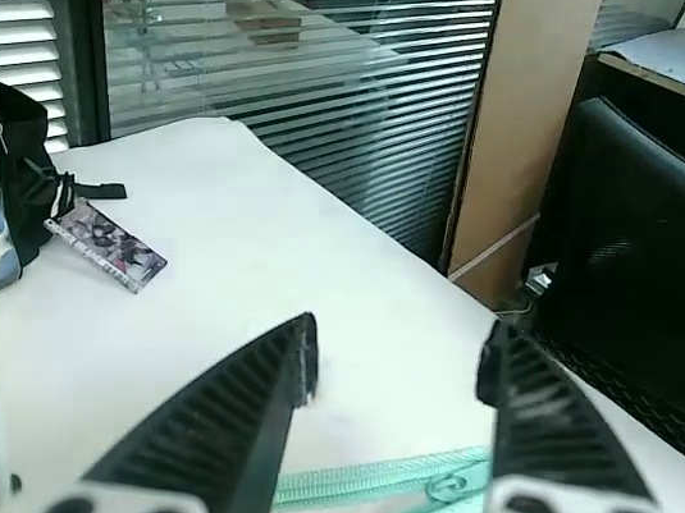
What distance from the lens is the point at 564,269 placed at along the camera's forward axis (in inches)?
26.97

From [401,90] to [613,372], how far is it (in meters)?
0.594

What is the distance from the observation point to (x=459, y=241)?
3.862ft

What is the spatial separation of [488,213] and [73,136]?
0.828 metres

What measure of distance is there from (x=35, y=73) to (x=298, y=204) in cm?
31.0

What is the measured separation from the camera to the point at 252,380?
109 millimetres

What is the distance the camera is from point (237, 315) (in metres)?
0.503

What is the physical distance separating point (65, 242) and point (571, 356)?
0.563 m

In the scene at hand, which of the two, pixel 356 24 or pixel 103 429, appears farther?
pixel 356 24

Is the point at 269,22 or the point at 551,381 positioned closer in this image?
the point at 551,381

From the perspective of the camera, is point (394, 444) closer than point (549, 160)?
Yes

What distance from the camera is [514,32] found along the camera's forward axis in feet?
3.223

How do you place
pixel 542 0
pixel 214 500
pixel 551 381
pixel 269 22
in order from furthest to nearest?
1. pixel 542 0
2. pixel 269 22
3. pixel 551 381
4. pixel 214 500

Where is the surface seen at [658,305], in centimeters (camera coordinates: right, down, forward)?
(30.9, 4.7, 56.3)

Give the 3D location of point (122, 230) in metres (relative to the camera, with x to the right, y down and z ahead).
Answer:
(-0.202, -0.024, 0.532)

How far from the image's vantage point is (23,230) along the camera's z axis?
47.9cm

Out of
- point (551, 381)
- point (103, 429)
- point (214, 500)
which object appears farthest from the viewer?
point (103, 429)

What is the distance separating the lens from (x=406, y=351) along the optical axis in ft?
1.652

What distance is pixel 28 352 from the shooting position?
0.442 metres

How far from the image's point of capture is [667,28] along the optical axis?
4.928 ft

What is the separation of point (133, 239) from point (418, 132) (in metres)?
0.700

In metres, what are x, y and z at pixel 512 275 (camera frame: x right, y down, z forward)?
(0.439, 0.049, 1.483)

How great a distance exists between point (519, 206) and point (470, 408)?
3.082 feet
